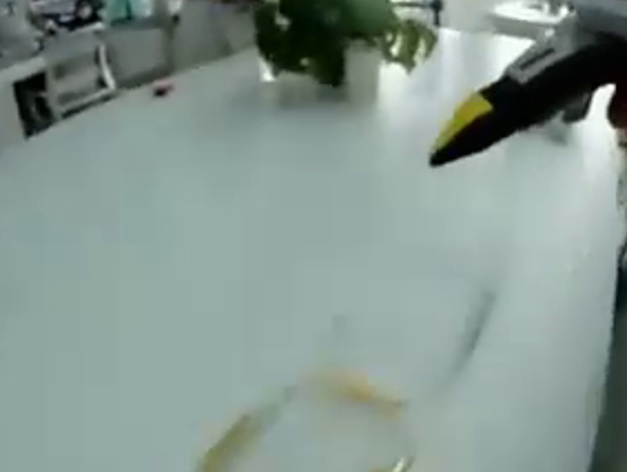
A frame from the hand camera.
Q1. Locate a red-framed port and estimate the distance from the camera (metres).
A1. This photo doesn't show any red-framed port.

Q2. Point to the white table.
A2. (67, 280)

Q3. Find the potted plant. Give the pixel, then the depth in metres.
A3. (333, 25), 0.805 meters

